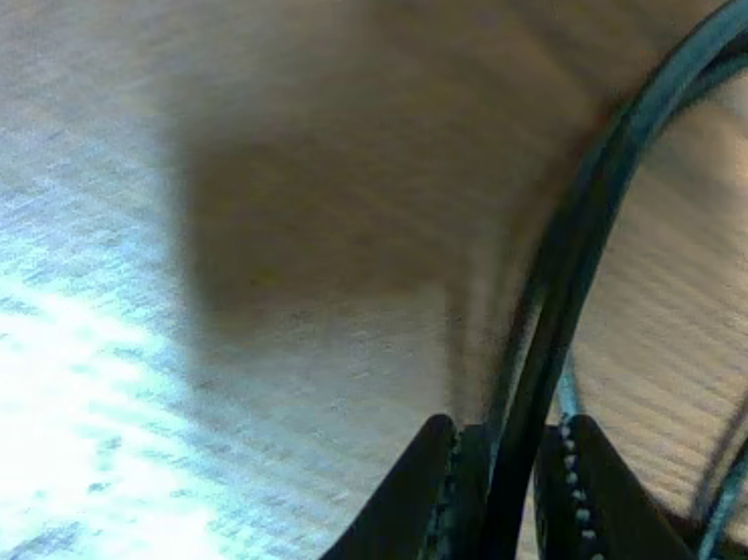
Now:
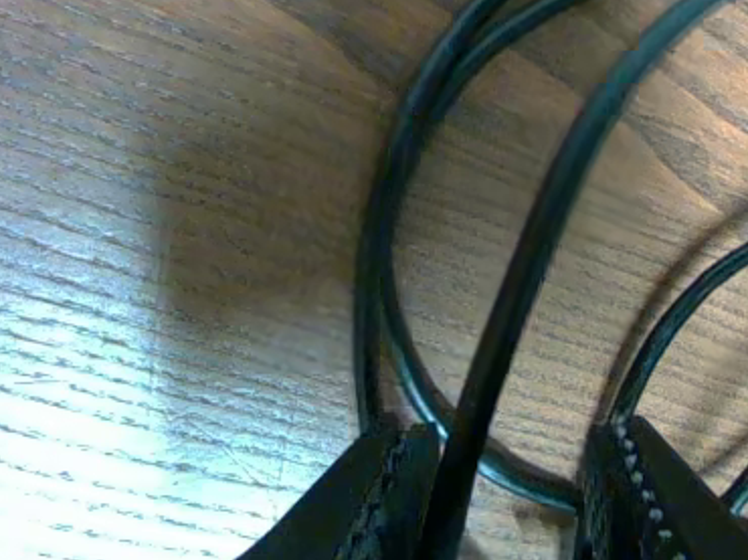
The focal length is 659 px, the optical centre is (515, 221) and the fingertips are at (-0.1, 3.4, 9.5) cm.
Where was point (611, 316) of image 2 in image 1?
[744, 370]
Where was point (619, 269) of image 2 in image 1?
out of view
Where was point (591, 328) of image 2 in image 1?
[723, 378]
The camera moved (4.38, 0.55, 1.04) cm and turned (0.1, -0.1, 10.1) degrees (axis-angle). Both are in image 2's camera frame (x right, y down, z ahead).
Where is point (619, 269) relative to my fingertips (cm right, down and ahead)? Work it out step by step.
Match in image 1: out of view, so can't triangulate
Depth ≈ 14.6 cm
Right of the camera = (x - centre x) × depth / focal length = (619 - 515) × 14.6 / 659 = 2.3 cm
Down from the camera = (y - centre y) × depth / focal length = (269 - 221) × 14.6 / 659 = 1.1 cm
Offset = (right, down, depth) - fingertips = (2.3, 1.1, 14.6) - (-0.1, 3.4, 9.5) = (2.4, -2.3, 5.1) cm
Would the fingertips close on that exact spot? no
